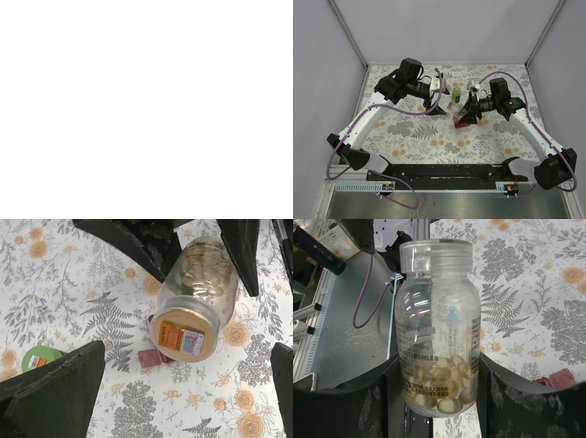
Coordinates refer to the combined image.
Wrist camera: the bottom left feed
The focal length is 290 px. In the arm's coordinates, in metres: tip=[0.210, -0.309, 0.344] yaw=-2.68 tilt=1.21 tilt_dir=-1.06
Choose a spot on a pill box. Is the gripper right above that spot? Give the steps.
Pill box: pixel (150, 358)
Going straight down, the gripper lands at: (190, 356)
Offset right in the image ≈ -0.100 m
Offset up in the image ≈ 0.050 m
Image right, in the arm's axes = (cos(yaw), sin(yaw)) = (cos(-2.68), sin(-2.68)) = (-0.895, -0.445)
Image up, in the arm's axes = (-sin(yaw), cos(yaw)) = (0.445, -0.895)
Move = offset right · image right + offset up · image up = -0.100 · (-0.895, -0.445) + 0.050 · (0.445, -0.895) = (0.112, 0.000) m
New position = tip + move = (0.210, -0.309) + (0.112, 0.000) = (0.322, -0.309) m
Distance to move = √(0.112² + 0.000²) = 0.112 m
Lined up (within 0.02 m)? 0.112 ≥ 0.02, so no
